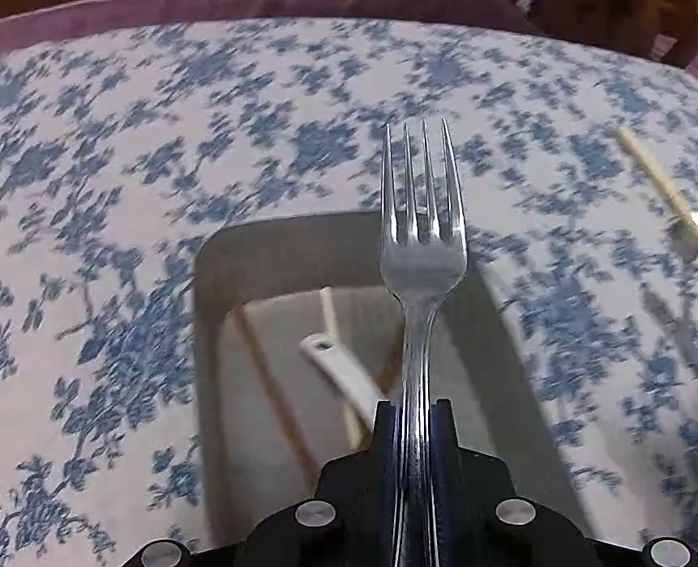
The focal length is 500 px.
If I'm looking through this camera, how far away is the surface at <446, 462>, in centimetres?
9.3
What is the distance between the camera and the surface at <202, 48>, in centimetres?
45.9
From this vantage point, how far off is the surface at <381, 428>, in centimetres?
11.0
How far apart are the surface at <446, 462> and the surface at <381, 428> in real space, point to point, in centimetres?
2.1
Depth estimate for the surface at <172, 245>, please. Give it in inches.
11.0
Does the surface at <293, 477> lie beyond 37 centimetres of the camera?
No.
